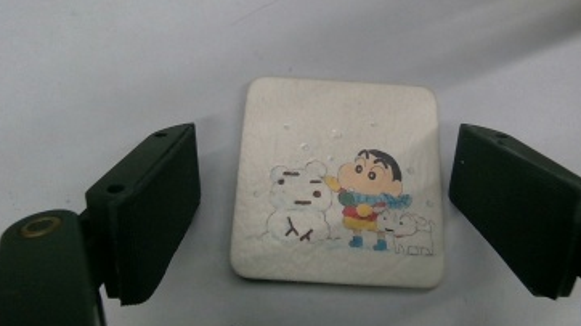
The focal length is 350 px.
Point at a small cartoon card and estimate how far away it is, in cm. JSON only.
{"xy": [337, 222], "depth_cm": 10.0}
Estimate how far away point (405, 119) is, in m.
0.108
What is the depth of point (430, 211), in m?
0.101
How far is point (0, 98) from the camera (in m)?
0.111
